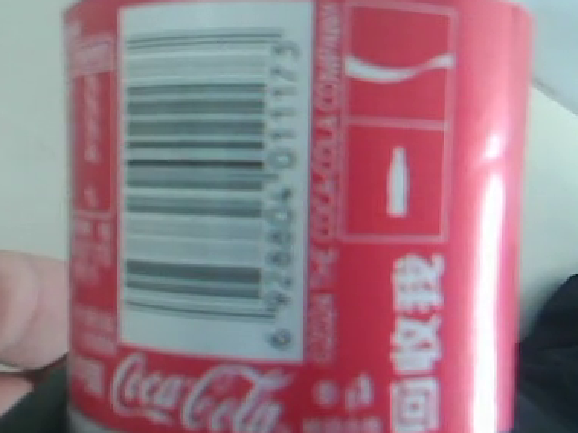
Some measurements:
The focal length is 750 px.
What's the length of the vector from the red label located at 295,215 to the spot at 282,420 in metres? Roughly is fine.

About 0.02 metres, straight-line.

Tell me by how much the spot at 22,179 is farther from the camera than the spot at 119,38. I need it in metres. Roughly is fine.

Around 0.17 metres deeper.

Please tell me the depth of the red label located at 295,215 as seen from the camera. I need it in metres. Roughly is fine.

About 0.07 metres from the camera.

